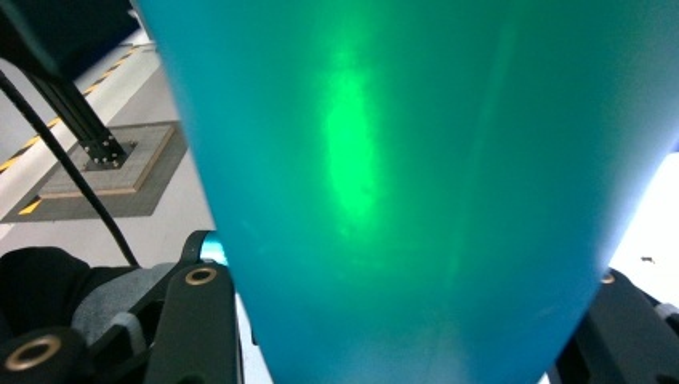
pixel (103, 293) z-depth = 28.9 cm
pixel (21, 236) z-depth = 118.3 cm
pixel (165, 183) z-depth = 124.9 cm
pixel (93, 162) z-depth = 133.5 cm
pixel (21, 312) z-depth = 23.6 cm
